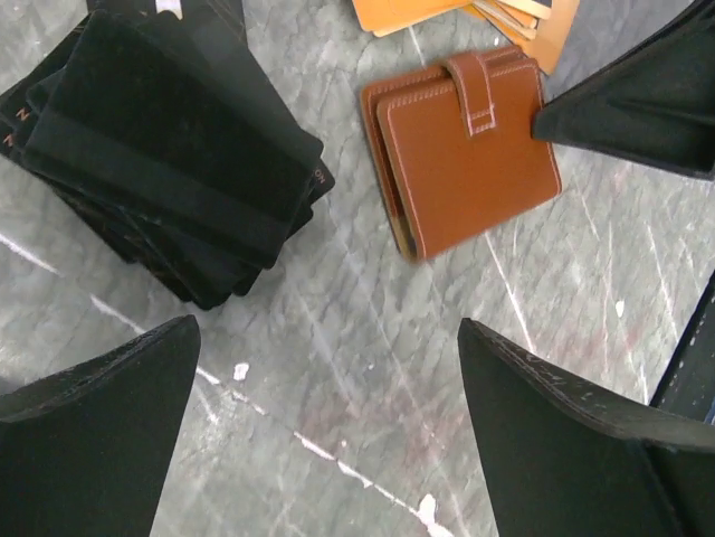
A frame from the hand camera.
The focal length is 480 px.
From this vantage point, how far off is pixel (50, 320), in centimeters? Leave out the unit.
16.0
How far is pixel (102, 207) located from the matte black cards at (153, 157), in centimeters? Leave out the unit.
2.3
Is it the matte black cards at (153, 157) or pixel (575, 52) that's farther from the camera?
pixel (575, 52)
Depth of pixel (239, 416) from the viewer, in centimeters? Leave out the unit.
19.4
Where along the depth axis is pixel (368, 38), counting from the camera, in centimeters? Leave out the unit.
21.1
